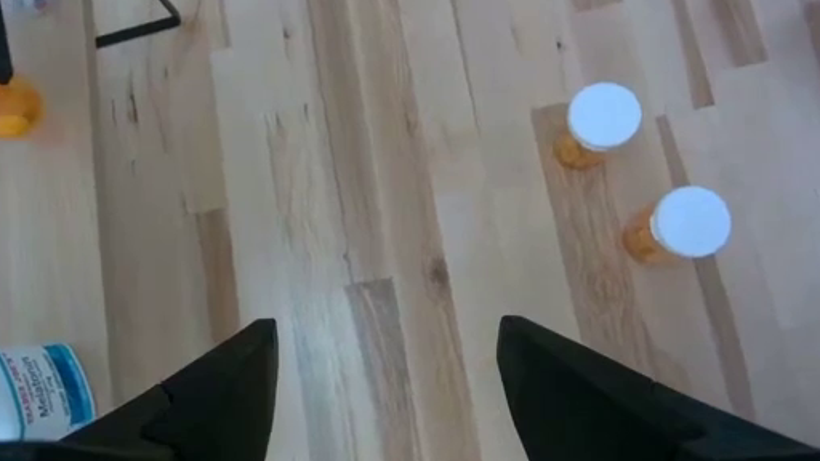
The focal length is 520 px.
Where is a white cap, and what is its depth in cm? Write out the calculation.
Location: (692, 221)
Opposite edges: (652, 221), (731, 221)
Apparent size = 731 - 652 = 79 px
Actual size ≈ 4.7 cm
Distance = focal length · actual size / apparent size = 520 · 4.7 / 79 = 30.9 cm
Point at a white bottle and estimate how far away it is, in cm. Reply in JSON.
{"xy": [12, 392], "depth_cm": 23.5}
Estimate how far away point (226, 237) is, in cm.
45.0
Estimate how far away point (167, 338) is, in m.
0.446
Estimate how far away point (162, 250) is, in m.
0.459
